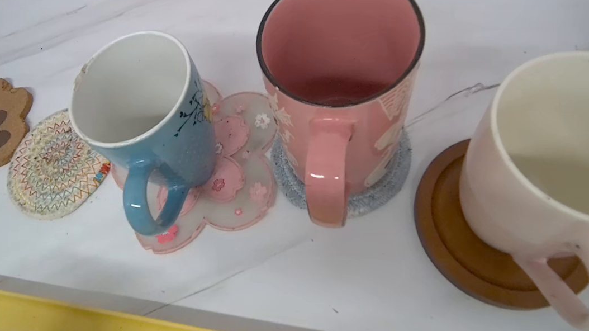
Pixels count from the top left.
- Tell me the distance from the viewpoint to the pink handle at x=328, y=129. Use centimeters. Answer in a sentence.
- Relative to the camera, the pink handle at x=328, y=129 sits at a depth of 18.2 centimeters.
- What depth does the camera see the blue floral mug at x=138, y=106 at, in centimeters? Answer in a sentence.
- The distance from the camera to the blue floral mug at x=138, y=106 is 28.9 centimeters.
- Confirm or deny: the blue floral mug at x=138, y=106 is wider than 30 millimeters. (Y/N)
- Y
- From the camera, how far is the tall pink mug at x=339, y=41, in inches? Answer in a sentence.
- Seen from the camera, the tall pink mug at x=339, y=41 lies at a depth of 10.0 inches.
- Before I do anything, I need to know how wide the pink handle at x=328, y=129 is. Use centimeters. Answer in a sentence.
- The width across the pink handle at x=328, y=129 works out to 1.8 centimeters.
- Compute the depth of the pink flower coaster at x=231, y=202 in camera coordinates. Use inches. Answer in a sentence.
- Seen from the camera, the pink flower coaster at x=231, y=202 lies at a depth of 11.7 inches.
